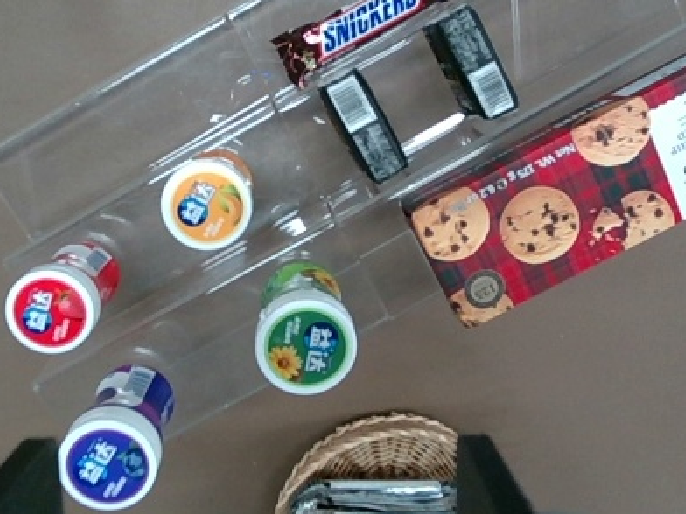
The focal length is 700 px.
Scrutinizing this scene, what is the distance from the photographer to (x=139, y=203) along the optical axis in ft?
1.820

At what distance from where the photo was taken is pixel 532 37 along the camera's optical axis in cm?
55.9

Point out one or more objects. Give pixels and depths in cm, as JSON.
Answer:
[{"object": "red tartan cookie box", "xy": [613, 177], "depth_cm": 42.0}]

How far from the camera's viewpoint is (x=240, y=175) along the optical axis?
0.402 m

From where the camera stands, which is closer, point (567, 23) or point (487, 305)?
point (487, 305)

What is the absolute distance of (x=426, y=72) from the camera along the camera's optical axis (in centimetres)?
56.1

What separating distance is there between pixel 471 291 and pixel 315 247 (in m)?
0.133

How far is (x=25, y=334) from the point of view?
40.2 centimetres

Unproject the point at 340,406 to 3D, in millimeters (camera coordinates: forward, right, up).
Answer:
(624, -3, -131)

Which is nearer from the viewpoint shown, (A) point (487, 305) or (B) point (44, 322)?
(B) point (44, 322)

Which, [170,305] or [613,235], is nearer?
[613,235]

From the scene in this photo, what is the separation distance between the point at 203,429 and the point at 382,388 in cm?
16.1

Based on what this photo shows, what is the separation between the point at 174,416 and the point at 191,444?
141mm

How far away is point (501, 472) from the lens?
0.415ft

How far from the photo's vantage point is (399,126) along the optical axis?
0.573 meters

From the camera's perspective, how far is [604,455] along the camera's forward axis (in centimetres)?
65.7

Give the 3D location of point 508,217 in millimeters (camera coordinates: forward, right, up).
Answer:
(427, 100, 24)

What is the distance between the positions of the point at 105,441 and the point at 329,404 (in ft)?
0.880
